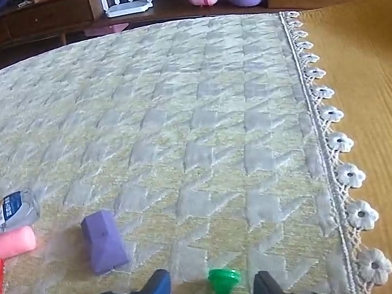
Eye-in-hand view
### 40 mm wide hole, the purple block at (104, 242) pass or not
Yes

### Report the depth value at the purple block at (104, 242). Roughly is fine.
0.19 m

